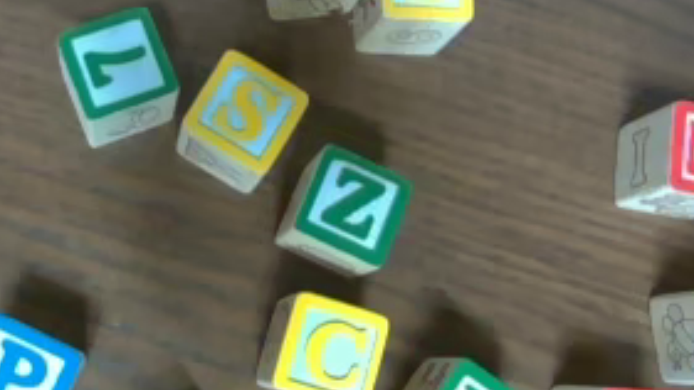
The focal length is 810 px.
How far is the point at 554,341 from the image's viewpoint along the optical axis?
0.957ft

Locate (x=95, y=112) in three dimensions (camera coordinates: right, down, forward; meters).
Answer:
(-0.075, -0.025, 0.234)

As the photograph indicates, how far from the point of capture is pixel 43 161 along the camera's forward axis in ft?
0.838

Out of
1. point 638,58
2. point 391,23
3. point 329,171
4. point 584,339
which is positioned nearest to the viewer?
point 329,171

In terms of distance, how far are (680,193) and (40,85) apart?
0.698 ft

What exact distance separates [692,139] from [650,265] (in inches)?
1.89

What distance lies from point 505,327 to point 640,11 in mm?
131

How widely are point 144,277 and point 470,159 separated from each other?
0.399 feet

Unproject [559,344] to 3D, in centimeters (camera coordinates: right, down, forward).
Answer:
(7.1, 5.2, 29.2)

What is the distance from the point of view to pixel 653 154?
0.292 meters

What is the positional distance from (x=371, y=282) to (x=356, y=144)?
0.048 meters

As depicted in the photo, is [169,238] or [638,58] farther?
[638,58]

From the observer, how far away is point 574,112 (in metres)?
0.313

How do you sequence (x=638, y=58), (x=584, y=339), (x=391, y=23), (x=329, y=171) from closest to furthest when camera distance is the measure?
(x=329, y=171), (x=391, y=23), (x=584, y=339), (x=638, y=58)

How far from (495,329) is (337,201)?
79mm

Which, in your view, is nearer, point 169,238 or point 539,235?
point 169,238

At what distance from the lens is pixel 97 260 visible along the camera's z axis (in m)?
0.254

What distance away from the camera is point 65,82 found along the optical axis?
26.3 cm

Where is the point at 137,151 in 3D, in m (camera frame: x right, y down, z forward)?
(-0.071, -0.015, 0.265)

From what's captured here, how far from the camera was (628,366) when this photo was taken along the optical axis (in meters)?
0.298

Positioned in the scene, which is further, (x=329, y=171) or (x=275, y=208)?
(x=275, y=208)

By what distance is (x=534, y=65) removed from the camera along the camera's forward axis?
312 mm

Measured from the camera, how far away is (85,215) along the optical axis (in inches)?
10.06
